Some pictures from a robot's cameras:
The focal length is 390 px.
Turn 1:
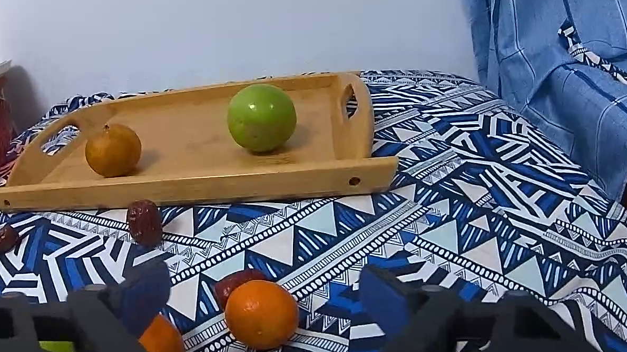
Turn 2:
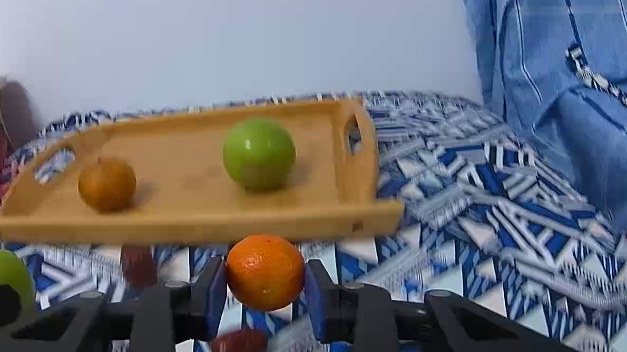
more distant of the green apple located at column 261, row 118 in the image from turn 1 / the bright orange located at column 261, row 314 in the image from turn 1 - the green apple
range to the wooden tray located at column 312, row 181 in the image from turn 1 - 27.6 cm
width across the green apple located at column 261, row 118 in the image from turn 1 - 5.8 cm
